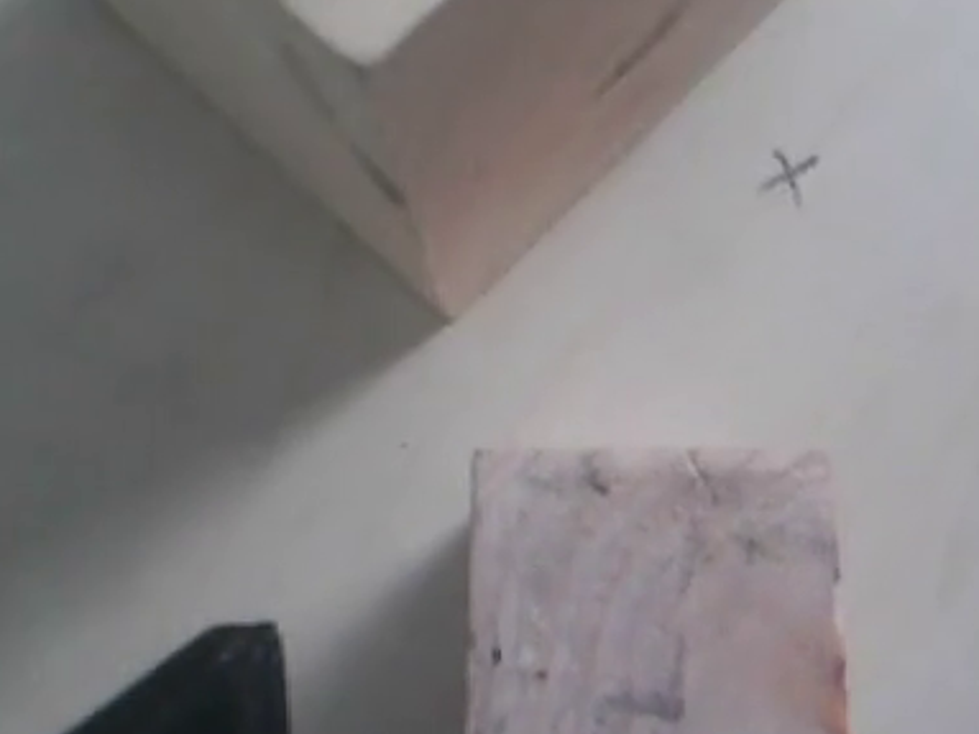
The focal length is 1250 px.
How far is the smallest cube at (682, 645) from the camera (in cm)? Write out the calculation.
Real span ≈ 3.8 cm
Edge pixels: (471, 645), (842, 645)
Span in the image = 842 − 471 = 371 px
Depth = focal length × real span ÷ span in the image = 1250 × 3.8 ÷ 371 = 12.8 cm
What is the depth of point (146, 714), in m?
0.095
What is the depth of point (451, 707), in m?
0.164
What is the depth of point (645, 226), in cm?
18.0
